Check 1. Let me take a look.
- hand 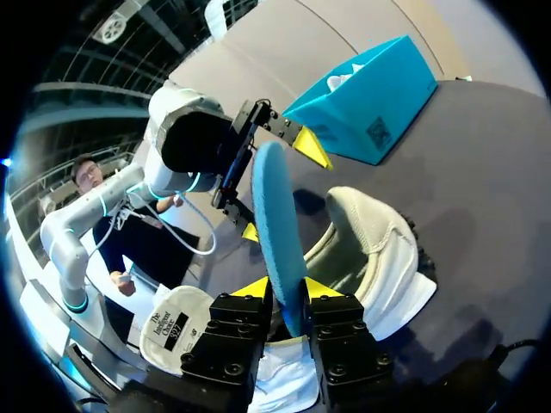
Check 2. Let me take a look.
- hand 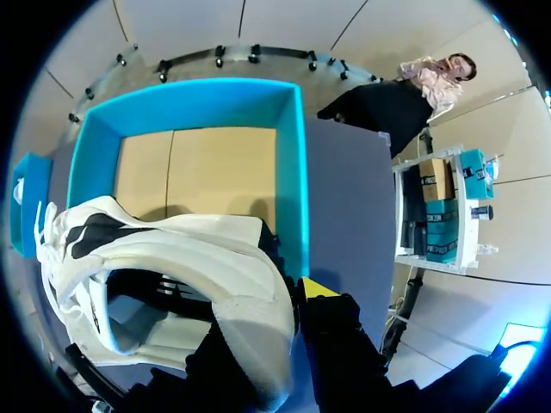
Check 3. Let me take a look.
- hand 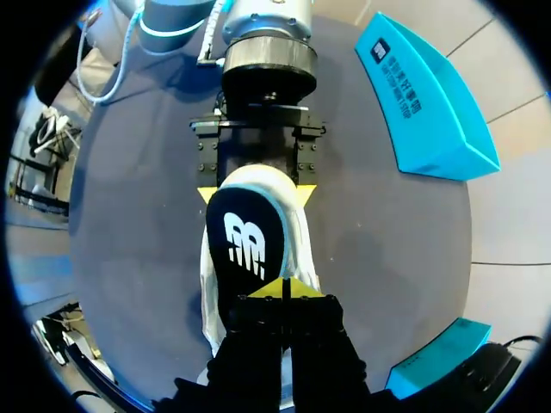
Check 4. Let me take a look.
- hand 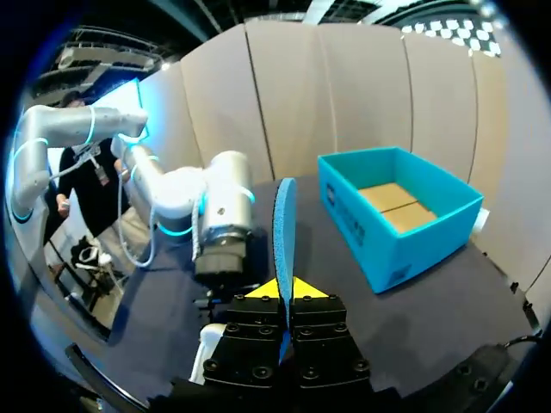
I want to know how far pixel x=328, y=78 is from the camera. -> 1.274 m
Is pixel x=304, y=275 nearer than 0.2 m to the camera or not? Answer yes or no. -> No
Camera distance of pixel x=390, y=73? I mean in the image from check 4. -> 1.073 m
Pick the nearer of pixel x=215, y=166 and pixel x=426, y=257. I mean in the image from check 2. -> Pixel x=215, y=166
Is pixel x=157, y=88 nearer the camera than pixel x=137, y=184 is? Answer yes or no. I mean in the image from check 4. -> No
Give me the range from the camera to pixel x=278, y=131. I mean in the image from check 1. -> 0.155 m
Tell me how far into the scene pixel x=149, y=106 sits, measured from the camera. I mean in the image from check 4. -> 1.218 m
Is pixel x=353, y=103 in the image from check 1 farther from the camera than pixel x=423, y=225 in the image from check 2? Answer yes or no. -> No
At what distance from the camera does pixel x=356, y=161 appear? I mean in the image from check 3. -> 0.252 m
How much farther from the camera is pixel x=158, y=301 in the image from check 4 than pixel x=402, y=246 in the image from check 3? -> 0.060 m
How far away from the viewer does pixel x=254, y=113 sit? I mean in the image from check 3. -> 0.147 m
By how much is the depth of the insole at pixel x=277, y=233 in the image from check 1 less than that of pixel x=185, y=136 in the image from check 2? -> 0.200 m
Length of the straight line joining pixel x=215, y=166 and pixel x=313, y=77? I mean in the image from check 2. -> 1.520 m
